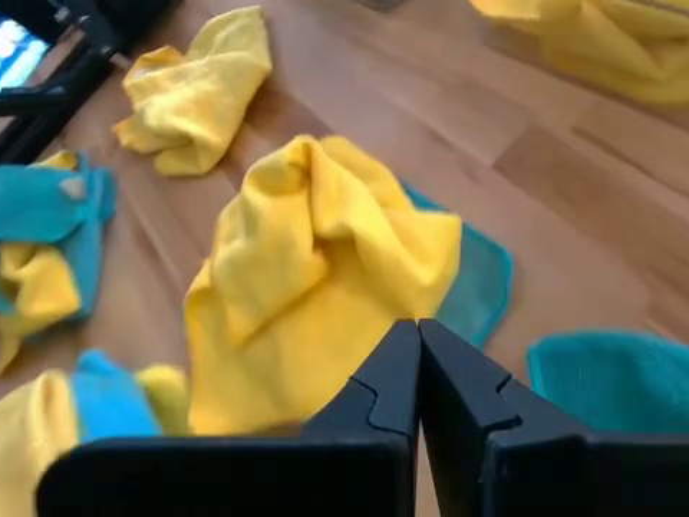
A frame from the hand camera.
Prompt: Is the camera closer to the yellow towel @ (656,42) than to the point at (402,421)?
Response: no

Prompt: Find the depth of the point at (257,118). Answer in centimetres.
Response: 41.2 cm.

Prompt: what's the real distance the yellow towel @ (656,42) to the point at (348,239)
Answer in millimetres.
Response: Just about 190 mm.

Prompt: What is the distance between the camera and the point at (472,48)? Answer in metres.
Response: The point at (472,48) sits about 0.324 m away.

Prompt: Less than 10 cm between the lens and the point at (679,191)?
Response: no

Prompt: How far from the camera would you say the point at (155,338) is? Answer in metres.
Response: 0.379 m from the camera.

